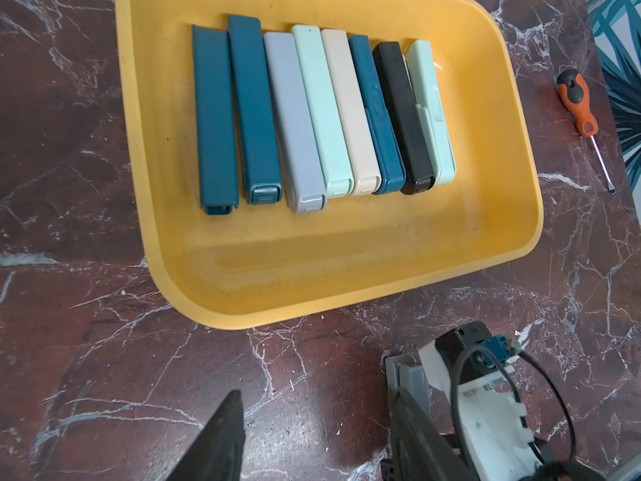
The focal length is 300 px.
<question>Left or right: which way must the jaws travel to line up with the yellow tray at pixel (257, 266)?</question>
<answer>Left.</answer>
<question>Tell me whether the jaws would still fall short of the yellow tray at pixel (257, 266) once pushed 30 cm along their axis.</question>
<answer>No.</answer>
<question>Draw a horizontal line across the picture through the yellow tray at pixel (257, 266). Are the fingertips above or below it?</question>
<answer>Below.</answer>
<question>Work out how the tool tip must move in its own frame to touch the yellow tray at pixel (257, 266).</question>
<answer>4.9 cm to the left; 4.8 cm down; 14.8 cm forward.</answer>
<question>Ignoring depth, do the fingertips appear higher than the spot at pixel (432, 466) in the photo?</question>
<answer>Yes.</answer>
